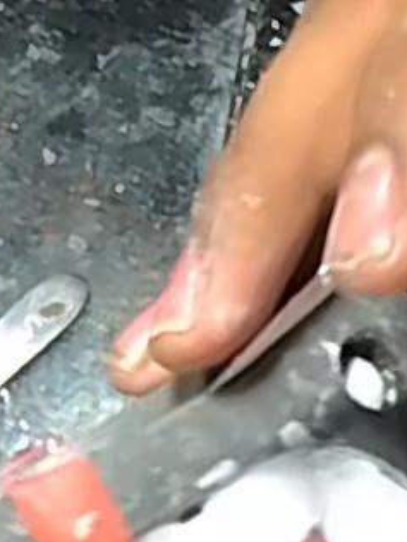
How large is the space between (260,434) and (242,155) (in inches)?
1.47

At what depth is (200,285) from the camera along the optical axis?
0.438ft

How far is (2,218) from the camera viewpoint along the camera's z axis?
25.7 centimetres

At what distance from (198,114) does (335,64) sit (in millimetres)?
133

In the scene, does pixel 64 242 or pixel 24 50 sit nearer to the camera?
pixel 64 242

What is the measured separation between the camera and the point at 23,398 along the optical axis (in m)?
0.235

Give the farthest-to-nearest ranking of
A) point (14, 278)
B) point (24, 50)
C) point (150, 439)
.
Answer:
point (24, 50) → point (14, 278) → point (150, 439)

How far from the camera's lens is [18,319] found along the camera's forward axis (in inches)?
9.53

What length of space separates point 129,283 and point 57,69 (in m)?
0.069

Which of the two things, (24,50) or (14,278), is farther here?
(24,50)

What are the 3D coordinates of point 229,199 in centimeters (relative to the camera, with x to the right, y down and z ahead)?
(0.3, -0.9, 13.4)

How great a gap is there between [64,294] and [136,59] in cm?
7.3

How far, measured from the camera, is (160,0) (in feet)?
0.941

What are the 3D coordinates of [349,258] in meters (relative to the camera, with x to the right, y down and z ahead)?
(0.016, -0.001, 0.115)

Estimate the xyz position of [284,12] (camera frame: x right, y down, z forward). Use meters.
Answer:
(0.022, -0.072, 0.287)

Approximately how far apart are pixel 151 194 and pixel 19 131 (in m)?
0.041

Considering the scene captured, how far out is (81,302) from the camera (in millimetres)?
244

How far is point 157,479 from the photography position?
0.436ft

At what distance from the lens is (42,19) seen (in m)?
0.285

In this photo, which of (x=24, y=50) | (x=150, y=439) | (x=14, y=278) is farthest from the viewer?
(x=24, y=50)

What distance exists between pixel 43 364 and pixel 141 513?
0.368ft

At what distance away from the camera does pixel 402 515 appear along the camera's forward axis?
149 mm

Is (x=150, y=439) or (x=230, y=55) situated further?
(x=230, y=55)
